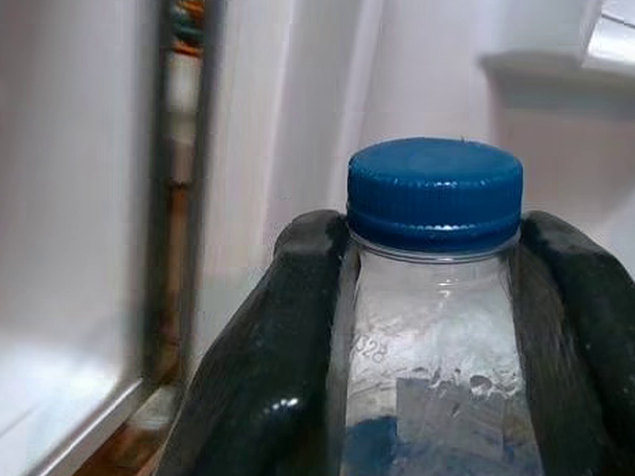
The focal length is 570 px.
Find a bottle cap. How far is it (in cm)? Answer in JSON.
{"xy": [435, 194], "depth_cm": 8.0}
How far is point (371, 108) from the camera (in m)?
0.343
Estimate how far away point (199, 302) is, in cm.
35.2
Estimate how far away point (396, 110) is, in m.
0.348
